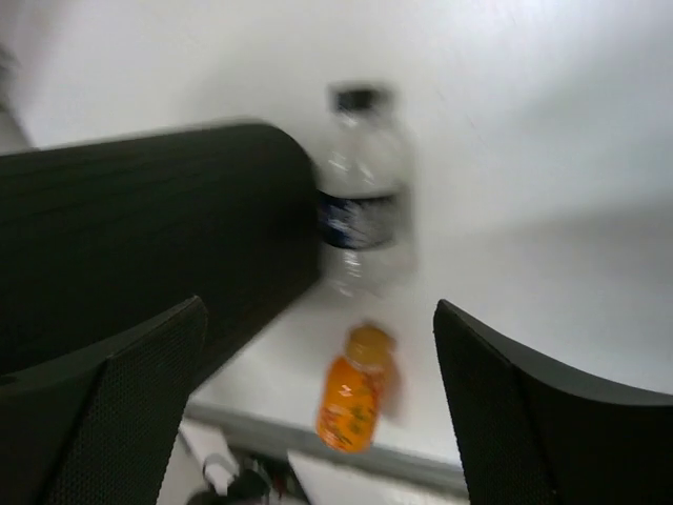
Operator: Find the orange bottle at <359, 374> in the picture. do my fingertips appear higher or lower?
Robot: higher
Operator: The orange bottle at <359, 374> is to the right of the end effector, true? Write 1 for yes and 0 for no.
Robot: 1
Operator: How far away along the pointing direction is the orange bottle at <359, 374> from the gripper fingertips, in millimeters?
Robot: 75
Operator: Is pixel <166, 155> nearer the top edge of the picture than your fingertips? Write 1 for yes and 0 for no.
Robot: 1
